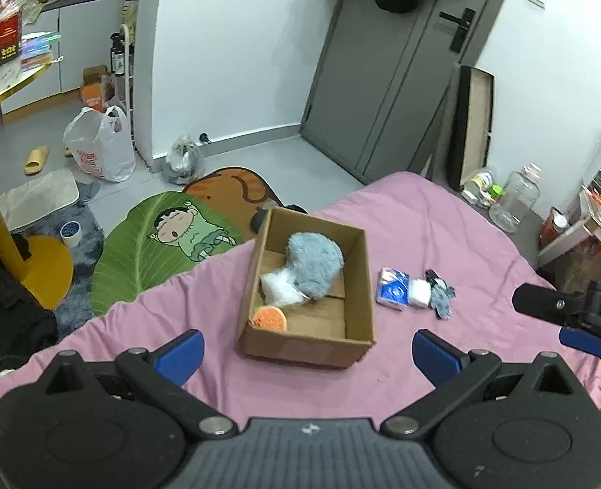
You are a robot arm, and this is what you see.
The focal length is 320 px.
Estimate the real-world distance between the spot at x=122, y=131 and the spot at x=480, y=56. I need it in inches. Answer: It comes to 57.5in.
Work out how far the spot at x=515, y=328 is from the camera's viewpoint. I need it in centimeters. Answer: That's 53.7cm.
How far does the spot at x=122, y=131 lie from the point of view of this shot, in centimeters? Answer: 107.8cm or so.
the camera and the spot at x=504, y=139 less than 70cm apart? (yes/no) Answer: no
